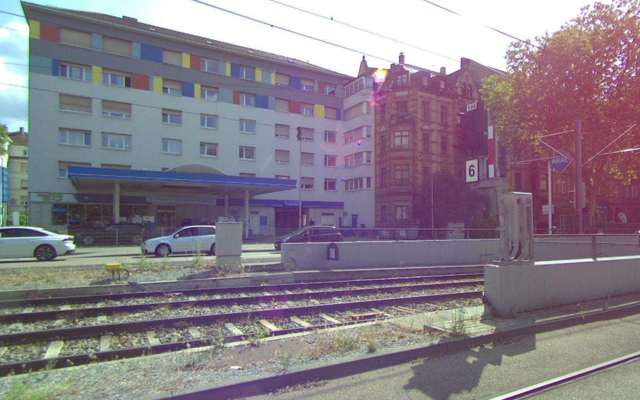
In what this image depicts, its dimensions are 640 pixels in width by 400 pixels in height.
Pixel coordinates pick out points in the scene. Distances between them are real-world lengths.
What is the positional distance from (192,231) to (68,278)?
31.9ft

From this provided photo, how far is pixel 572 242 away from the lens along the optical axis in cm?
2108

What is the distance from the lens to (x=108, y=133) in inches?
1427

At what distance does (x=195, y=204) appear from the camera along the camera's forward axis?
39.6 metres

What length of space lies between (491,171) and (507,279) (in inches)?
64.8

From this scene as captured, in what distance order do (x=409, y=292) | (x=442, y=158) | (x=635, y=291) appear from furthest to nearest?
1. (x=442, y=158)
2. (x=409, y=292)
3. (x=635, y=291)

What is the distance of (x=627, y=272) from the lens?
7827 mm

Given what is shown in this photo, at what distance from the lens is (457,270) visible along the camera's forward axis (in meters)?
14.4

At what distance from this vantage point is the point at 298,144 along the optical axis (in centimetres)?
4550

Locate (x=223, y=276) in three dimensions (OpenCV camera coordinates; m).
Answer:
(-2.71, 2.06, 10.87)

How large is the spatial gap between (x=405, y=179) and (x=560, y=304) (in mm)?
35486

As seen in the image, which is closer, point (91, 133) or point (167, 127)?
point (91, 133)

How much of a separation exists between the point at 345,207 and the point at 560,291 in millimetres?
40754

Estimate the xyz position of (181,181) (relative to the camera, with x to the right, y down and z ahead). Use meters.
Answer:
(-11.36, -1.45, 32.09)

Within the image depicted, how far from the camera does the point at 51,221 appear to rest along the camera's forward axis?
33.6 meters

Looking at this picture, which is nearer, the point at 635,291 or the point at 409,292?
the point at 635,291

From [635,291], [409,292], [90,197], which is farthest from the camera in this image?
[90,197]

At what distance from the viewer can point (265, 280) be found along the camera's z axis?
11.3 meters

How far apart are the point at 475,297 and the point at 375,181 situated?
1398 inches

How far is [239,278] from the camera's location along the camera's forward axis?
1109cm

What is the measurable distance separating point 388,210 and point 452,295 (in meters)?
32.9

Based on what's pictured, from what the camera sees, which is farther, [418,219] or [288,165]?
[288,165]

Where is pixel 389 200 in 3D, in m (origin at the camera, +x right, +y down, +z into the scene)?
(7.39, 0.10, 41.38)
